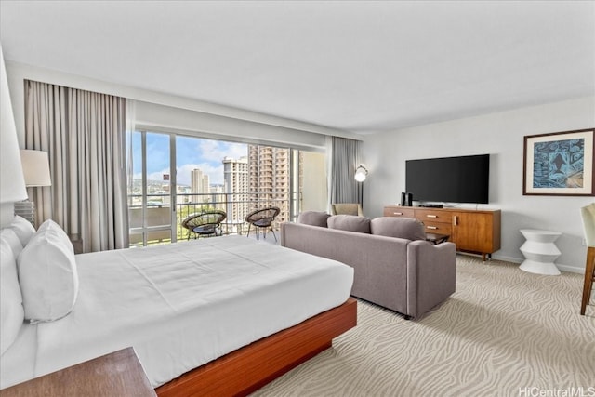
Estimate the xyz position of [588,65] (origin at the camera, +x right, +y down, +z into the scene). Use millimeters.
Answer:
(2828, -1290, 2701)

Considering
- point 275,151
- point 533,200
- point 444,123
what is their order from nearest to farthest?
point 533,200, point 444,123, point 275,151

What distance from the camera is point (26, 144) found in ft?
9.31

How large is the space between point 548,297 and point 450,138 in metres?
2.92

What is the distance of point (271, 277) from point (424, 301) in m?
1.52

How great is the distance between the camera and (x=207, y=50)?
243 centimetres

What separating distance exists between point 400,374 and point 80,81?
158 inches

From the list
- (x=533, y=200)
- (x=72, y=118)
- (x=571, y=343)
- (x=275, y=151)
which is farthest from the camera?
(x=275, y=151)

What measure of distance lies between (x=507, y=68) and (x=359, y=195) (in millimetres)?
3919

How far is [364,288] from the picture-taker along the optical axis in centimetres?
272

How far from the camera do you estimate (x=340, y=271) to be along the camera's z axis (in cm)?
197

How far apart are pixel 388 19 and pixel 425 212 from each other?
355 cm

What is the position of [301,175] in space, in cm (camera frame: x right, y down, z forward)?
(9, -51, 609)

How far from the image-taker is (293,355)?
165cm

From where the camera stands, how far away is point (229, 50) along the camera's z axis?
243cm

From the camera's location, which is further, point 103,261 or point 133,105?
point 133,105

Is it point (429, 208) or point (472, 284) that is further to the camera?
point (429, 208)

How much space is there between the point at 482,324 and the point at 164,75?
12.7 feet

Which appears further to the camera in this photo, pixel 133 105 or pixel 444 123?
pixel 444 123

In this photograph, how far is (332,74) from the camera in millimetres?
2938

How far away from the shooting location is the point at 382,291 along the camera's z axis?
2.58 meters

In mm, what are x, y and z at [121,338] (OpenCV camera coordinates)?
(-716, 571, 1132)

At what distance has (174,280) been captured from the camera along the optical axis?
171 centimetres
